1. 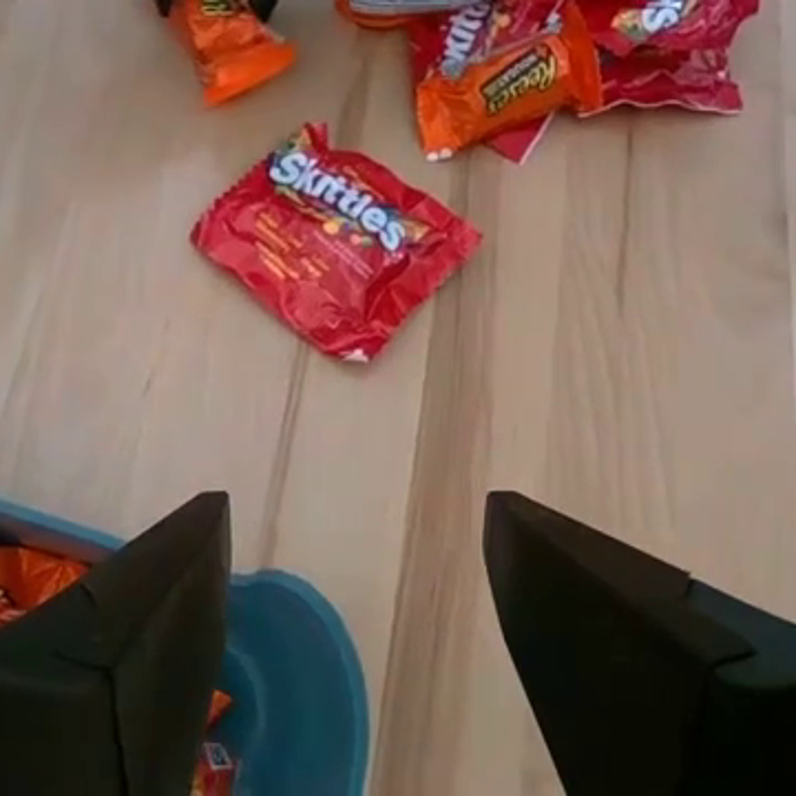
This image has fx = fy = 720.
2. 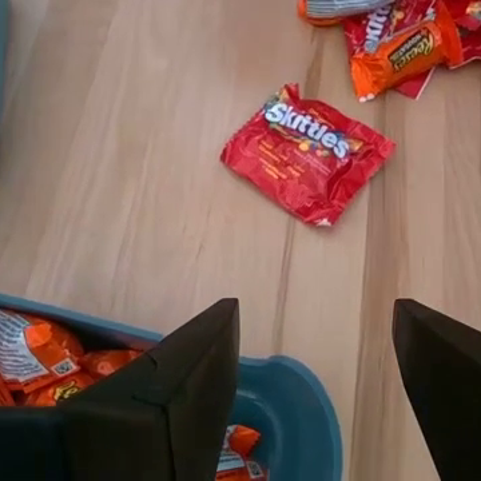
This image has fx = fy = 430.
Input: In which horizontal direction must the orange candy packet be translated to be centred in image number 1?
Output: right
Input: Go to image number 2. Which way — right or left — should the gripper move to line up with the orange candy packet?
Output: left
